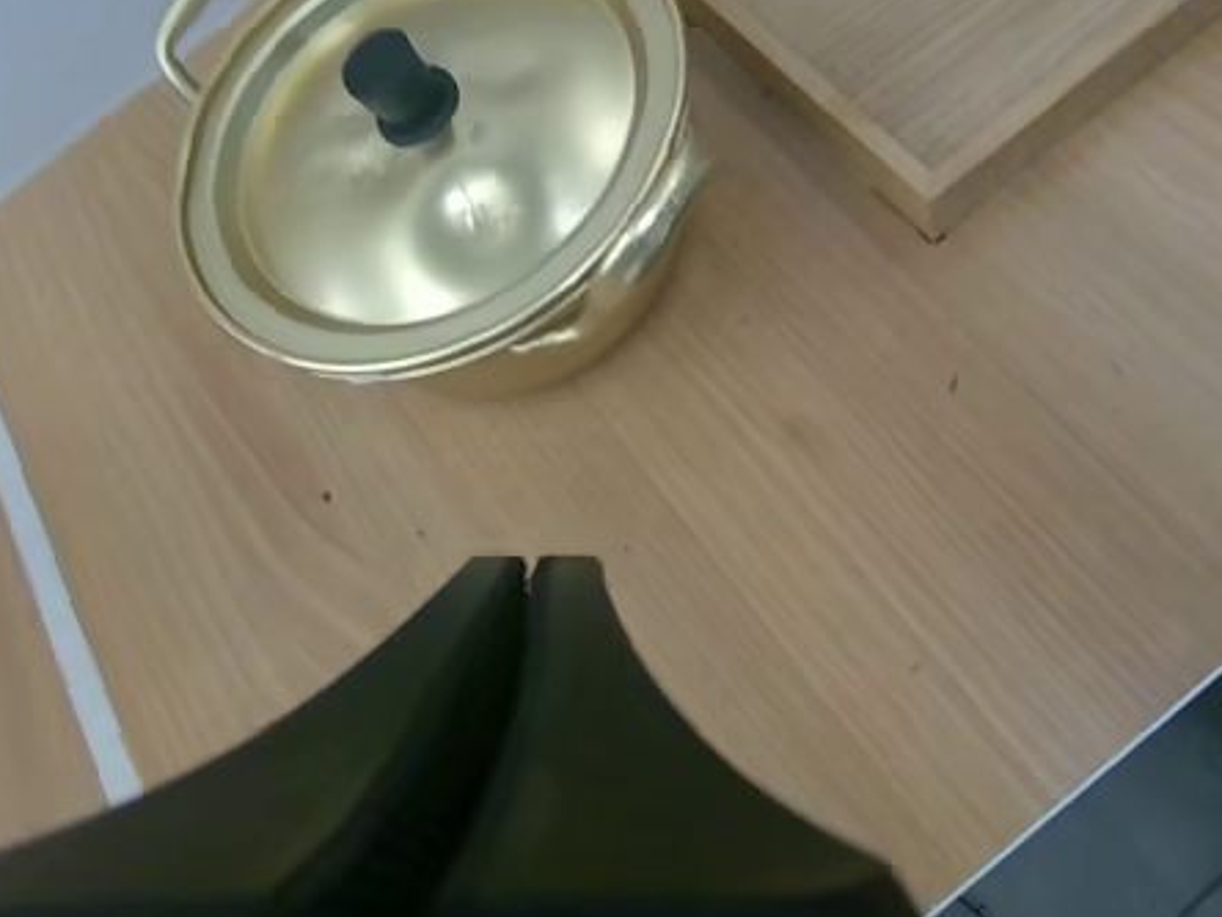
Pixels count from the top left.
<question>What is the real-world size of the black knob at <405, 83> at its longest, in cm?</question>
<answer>approx. 3.0 cm</answer>
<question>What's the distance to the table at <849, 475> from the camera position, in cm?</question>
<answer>approx. 29.4 cm</answer>
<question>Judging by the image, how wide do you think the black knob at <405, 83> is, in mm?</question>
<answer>approx. 19 mm</answer>
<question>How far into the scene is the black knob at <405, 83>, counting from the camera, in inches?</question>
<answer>approx. 10.6 in</answer>
